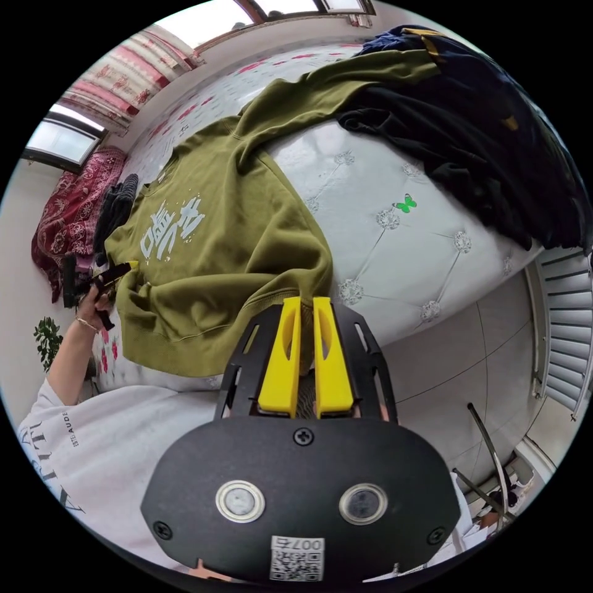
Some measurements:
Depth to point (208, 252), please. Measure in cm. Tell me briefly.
That's 30.4cm.

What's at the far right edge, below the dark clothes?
It's a pale, slatted radiator.

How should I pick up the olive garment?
Grip a fold of the fabric gently and lift it slowly so it doesn't snag or stretch.

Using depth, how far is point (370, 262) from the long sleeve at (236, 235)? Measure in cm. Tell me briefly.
They're about 22.9cm apart.

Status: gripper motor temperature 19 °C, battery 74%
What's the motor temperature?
19 °C

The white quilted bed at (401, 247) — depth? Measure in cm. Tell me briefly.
About 22.1cm.

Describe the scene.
An olive green sweatshirt with pale printed characters is spread on a white patterned bed, with dark clothes heaped beside it. A person in a white top holds a second black device at the left, while a black gripper with yellow fingers is in the foreground. Windows and a red-and-white patterned curtain are in the background.

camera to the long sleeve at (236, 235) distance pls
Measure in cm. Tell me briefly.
It's roughly 28.7cm from the lens.

